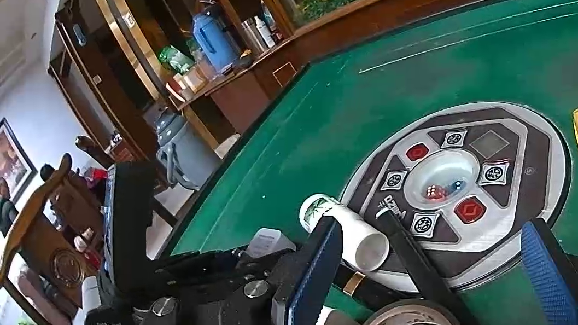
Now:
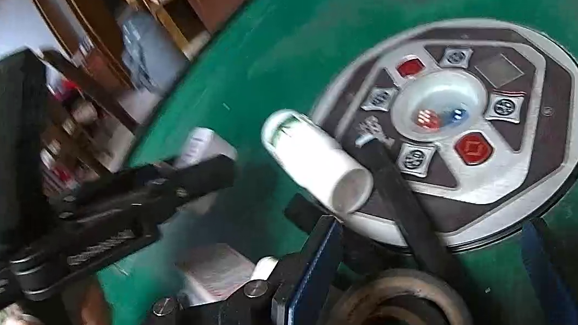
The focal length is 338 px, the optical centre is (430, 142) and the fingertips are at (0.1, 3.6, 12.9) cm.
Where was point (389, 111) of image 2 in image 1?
[402, 189]
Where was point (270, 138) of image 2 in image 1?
[305, 217]
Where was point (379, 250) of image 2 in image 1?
[395, 295]
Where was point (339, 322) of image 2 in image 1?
out of view
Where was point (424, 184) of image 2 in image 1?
[431, 242]
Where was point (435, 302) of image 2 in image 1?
out of view
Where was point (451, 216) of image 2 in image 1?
[453, 264]
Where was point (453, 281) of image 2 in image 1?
[451, 308]
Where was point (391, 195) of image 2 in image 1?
[404, 252]
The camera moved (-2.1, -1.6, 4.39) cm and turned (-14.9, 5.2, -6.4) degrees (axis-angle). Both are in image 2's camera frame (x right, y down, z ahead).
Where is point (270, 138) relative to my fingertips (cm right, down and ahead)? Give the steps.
Match in image 1: (305, 217)
Lens distortion: too large to triangulate
Depth by eye ≈ 20.1 cm
Right of the camera ≈ -10.3 cm
Down from the camera ≈ -0.3 cm
From the fingertips = (right, down, depth) - fingertips = (-10.3, -0.3, 20.1) - (0.1, 3.6, 12.9) = (-10.4, -3.9, 7.2) cm
Between the fingers? no
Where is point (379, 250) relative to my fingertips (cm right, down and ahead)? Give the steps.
Match in image 1: (395, 295)
Lens distortion: too large to triangulate
Depth by eye ≈ 16.0 cm
Right of the camera ≈ -2.5 cm
Down from the camera ≈ 5.3 cm
From the fingertips = (right, down, depth) - fingertips = (-2.5, 5.3, 16.0) - (0.1, 3.6, 12.9) = (-2.6, 1.7, 3.1) cm
Between the fingers? no
